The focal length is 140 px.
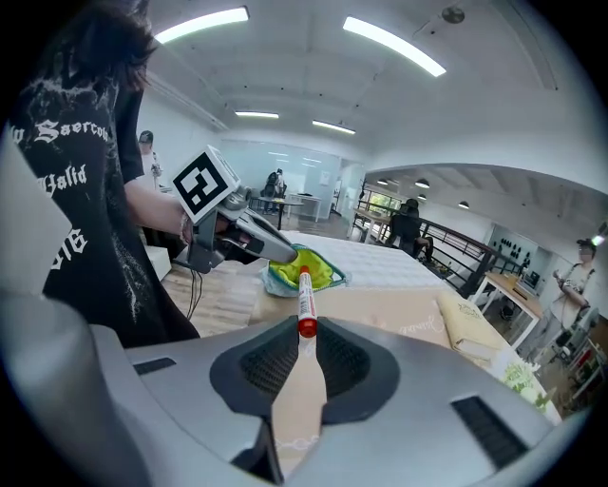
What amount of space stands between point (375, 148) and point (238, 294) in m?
5.70

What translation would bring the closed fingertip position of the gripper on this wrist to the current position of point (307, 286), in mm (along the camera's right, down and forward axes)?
(7, -13, 37)

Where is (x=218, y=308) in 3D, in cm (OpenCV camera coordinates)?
(-76.6, 52.0, 106.0)

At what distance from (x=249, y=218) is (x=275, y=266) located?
8.1 centimetres

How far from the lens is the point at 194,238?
151 millimetres

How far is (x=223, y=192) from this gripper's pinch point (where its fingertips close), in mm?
143

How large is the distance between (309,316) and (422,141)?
14.046 feet

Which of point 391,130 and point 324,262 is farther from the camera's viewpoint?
point 391,130

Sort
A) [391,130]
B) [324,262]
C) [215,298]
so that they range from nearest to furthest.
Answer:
1. [324,262]
2. [215,298]
3. [391,130]

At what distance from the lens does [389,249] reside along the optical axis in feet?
2.67

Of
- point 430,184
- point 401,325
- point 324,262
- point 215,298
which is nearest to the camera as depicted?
point 324,262

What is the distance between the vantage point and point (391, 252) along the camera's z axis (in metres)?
0.77

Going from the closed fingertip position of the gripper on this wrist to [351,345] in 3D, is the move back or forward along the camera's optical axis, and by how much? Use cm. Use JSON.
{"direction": "back", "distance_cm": 4.2}

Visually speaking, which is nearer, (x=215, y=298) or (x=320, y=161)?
(x=215, y=298)

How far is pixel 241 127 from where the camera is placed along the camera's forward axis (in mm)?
3617

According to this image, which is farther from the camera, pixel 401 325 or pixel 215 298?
pixel 215 298

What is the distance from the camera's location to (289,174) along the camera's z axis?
14.754 ft

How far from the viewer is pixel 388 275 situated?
510 mm

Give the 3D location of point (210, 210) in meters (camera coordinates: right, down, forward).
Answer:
(-0.108, -0.041, 0.139)

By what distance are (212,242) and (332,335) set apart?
16.3 cm

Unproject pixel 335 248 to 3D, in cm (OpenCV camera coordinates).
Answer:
(13.3, 0.4, 66.0)

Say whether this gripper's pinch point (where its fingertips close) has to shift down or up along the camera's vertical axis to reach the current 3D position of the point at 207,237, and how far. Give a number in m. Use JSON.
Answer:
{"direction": "up", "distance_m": 0.066}

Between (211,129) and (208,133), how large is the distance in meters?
0.20

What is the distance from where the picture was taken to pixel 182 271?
1315 millimetres

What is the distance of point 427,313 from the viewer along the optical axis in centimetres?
32.9

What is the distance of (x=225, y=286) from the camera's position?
132.9 cm

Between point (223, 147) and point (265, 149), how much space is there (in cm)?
145.9
